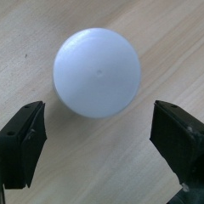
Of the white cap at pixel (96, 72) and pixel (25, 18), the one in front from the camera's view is the white cap at pixel (96, 72).
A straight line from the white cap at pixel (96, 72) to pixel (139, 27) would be 8.4 centimeters long.
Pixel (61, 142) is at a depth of 13.4 centimeters.
